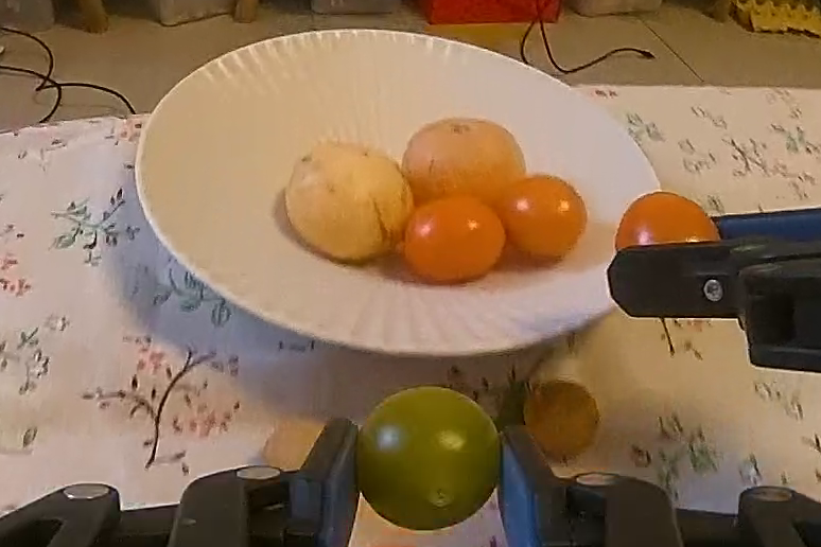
- Suppose the image is mirrored top-to-bottom; is the green fruit at [429, 455] then positioned lower in it than the yellow fruit at [476, 159]?
= no
- To drag a selection box from the center of the yellow fruit at [476, 159] to the center of the green fruit at [429, 455] in top-origin pixel coordinates, would the y displacement be negative or positive?
= positive
